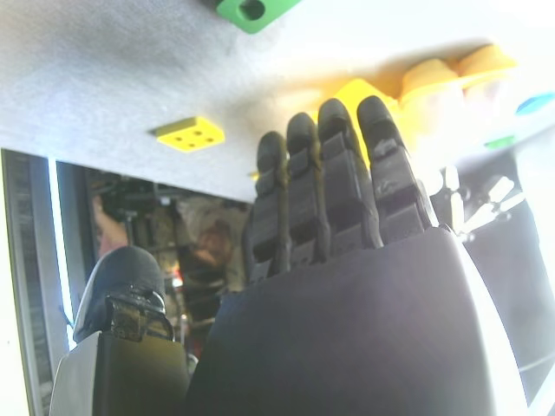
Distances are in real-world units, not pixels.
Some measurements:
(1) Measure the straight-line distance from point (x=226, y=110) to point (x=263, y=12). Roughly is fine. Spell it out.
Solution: Ten centimetres.
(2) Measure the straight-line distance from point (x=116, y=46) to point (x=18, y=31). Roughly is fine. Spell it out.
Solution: Four centimetres.
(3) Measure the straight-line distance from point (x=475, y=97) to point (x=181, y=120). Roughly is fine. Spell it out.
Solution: Twenty-two centimetres.
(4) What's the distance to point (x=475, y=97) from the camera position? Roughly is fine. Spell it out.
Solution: Twenty centimetres.
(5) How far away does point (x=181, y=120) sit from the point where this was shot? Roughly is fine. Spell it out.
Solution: Twenty-two centimetres.
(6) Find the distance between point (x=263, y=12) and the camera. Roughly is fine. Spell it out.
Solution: Thirteen centimetres.
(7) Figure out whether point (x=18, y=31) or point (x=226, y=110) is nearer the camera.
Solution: Point (x=18, y=31).
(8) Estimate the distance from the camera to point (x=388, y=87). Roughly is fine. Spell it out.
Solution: Twenty-three centimetres.
